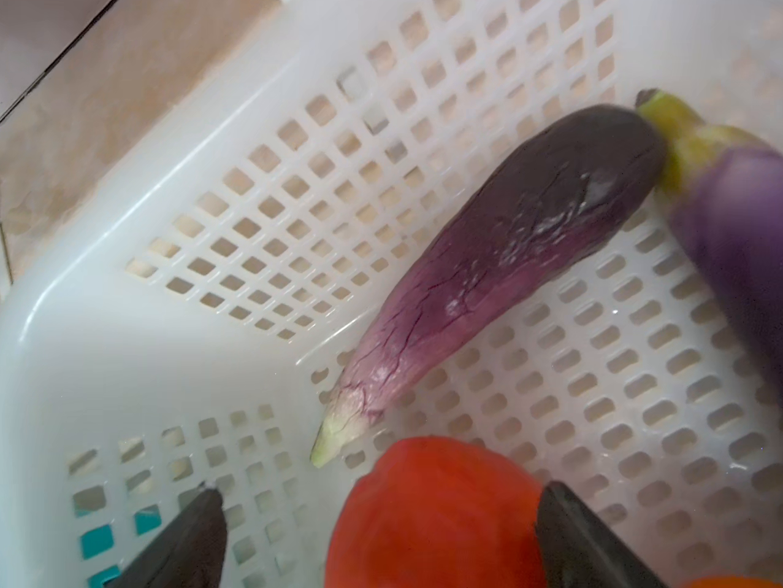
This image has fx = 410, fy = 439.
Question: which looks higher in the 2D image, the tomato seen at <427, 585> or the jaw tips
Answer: the jaw tips

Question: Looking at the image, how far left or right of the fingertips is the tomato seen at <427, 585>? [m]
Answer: right: 0.011 m

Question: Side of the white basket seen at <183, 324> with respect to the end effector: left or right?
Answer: left

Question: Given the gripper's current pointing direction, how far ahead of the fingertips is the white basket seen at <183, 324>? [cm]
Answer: approx. 6.4 cm

